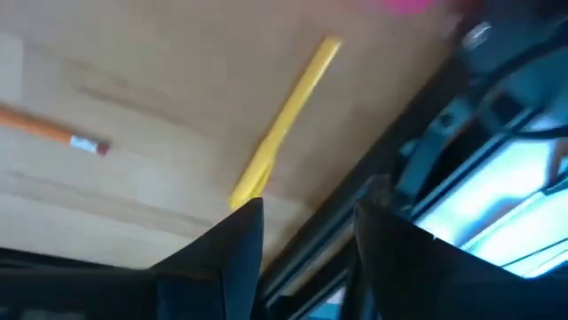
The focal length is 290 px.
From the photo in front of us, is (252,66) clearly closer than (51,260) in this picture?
Yes

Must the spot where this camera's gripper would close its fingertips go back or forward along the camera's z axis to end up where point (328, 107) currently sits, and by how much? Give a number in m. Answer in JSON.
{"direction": "forward", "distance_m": 0.027}

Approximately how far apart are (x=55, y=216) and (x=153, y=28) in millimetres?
128

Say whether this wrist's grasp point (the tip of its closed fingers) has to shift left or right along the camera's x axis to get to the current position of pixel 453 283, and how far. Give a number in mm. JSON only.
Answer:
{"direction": "right", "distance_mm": 19}

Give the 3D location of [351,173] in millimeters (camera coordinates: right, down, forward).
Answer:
(36, 7, 157)

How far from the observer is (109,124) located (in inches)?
5.25

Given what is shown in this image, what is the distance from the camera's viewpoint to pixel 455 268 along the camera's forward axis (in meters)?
0.055

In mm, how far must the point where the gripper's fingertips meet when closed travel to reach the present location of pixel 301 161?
48

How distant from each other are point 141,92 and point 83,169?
57mm

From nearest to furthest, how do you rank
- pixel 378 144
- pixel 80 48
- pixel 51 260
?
1. pixel 80 48
2. pixel 378 144
3. pixel 51 260

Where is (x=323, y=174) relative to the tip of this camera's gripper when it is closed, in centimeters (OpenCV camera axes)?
(1.1, -1.1, 5.1)

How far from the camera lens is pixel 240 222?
0.076 metres

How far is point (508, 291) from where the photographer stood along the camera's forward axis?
0.040m

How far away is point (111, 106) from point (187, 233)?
9.0 centimetres

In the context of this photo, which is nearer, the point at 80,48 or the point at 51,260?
the point at 80,48

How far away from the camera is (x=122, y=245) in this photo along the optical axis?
0.183 metres

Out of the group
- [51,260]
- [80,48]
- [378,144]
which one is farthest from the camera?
[51,260]

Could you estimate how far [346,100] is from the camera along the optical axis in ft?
0.442

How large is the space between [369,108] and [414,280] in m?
0.092

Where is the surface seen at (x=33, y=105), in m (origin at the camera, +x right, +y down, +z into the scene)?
(-0.110, -0.024, 0.125)

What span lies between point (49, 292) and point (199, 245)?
0.031 meters

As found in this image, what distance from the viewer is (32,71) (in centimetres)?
11.7

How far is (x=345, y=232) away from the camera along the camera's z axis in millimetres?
162

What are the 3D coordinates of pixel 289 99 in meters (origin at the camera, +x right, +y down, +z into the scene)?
(0.002, -0.028, 0.131)

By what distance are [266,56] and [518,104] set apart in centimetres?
10.1

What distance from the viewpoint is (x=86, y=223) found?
0.169 m

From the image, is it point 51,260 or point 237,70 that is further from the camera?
point 51,260
